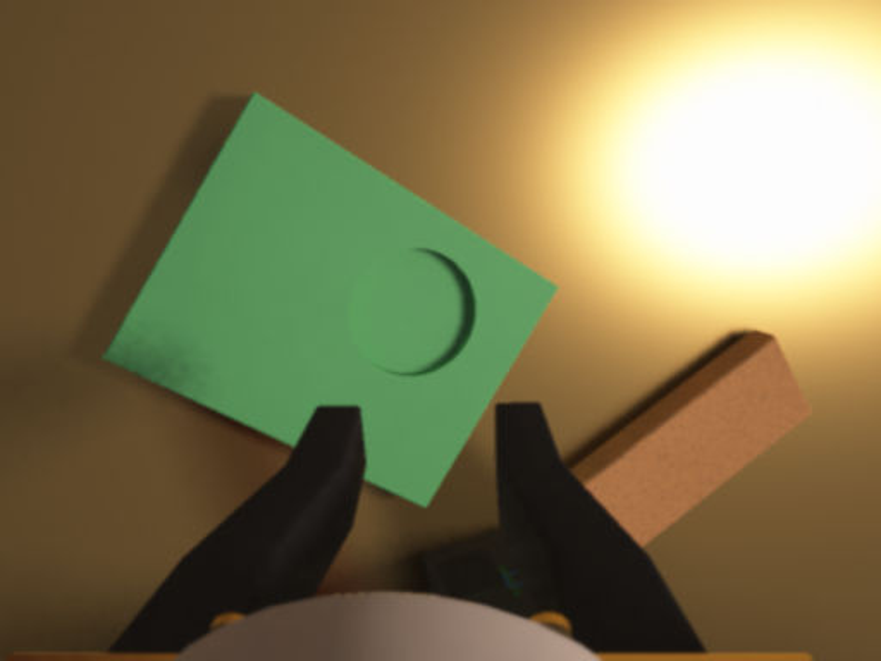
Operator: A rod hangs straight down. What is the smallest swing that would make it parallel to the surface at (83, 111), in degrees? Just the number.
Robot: 90
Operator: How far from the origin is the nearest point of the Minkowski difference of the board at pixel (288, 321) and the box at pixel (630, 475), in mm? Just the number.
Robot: 44
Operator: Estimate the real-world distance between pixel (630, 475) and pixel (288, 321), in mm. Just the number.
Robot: 136
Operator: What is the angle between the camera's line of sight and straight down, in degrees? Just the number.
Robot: 20
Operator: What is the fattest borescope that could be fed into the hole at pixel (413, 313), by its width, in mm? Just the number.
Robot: 41
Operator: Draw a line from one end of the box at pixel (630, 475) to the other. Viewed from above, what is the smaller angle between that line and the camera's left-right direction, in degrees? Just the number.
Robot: 33
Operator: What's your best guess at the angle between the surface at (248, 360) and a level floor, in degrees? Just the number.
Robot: 0
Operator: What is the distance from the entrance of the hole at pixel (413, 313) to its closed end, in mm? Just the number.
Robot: 4
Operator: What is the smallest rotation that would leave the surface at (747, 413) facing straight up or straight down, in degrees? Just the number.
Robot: 0
